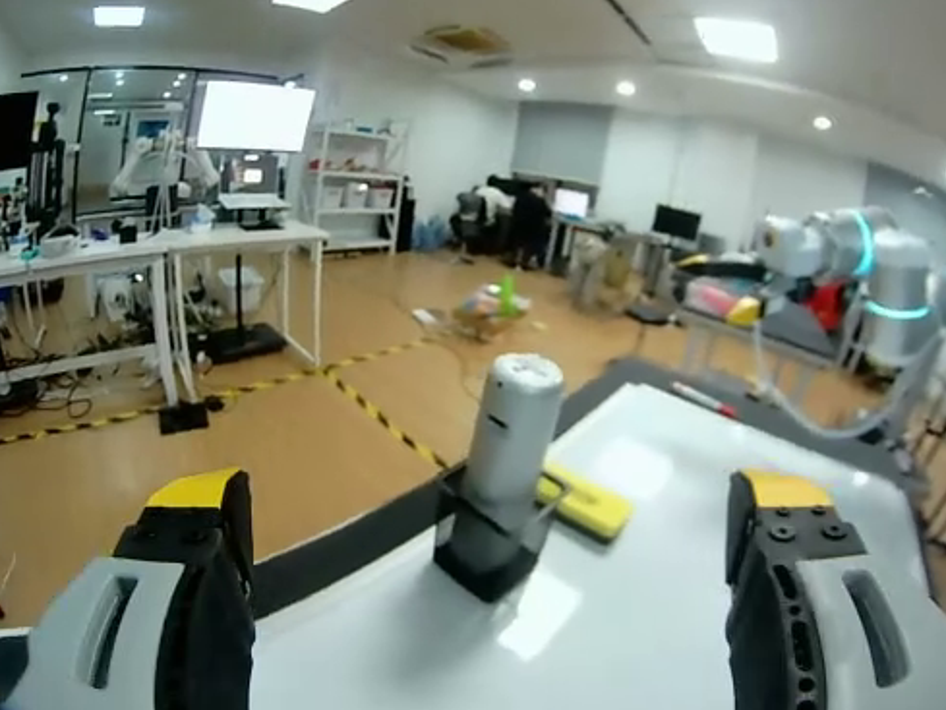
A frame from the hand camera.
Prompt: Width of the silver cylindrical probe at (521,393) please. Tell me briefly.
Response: Somewhere near 0.048 m.

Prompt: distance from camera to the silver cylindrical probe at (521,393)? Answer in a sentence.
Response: It's about 0.230 m away.

